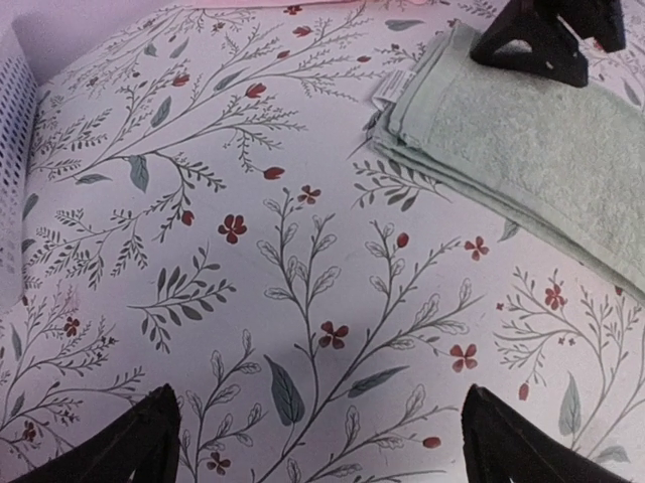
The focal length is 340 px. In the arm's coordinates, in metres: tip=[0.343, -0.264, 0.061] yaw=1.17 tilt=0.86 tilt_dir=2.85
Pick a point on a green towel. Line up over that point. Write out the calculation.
Green towel: at (547, 151)
Where the gripper would land: (336, 398)
Error right in the picture ≈ 0.130 m
Error up in the picture ≈ 0.124 m
Picture right, in the arm's axes = (cos(yaw), sin(yaw)) = (cos(1.17), sin(1.17)) = (0.390, 0.921)
Picture up, in the arm's axes = (-sin(yaw), cos(yaw)) = (-0.921, 0.390)
Move = error right · picture right + error up · picture up = 0.130 · (0.390, 0.921) + 0.124 · (-0.921, 0.390) = (-0.064, 0.168) m
New position = tip + move = (0.343, -0.264) + (-0.064, 0.168) = (0.279, -0.096) m
Distance to move = √((-0.064)² + 0.168²) = 0.180 m
Lined up before the move (within 0.02 m)? 0.180 ≥ 0.02, so no
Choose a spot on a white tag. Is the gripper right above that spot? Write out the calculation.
White tag: at (395, 83)
Where the gripper would land: (336, 398)
Error right in the picture ≈ 0.044 m
Error up in the picture ≈ 0.187 m
Picture right, in the arm's axes = (cos(yaw), sin(yaw)) = (cos(1.17), sin(1.17)) = (0.390, 0.921)
Picture up, in the arm's axes = (-sin(yaw), cos(yaw)) = (-0.921, 0.390)
Move = error right · picture right + error up · picture up = 0.044 · (0.390, 0.921) + 0.187 · (-0.921, 0.390) = (-0.155, 0.113) m
New position = tip + move = (0.343, -0.264) + (-0.155, 0.113) = (0.188, -0.151) m
Distance to move = √((-0.155)² + 0.113²) = 0.192 m
Lined up (within 0.02 m)? 0.192 ≥ 0.02, so no
